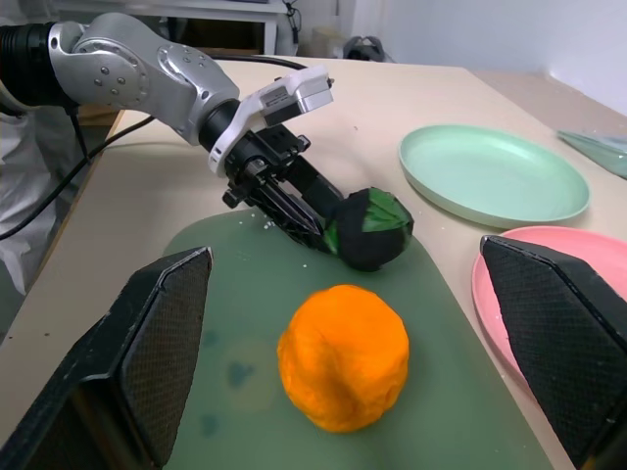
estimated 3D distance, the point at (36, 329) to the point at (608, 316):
28.5 cm
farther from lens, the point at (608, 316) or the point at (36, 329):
The point at (36, 329)
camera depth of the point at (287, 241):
31.0 cm
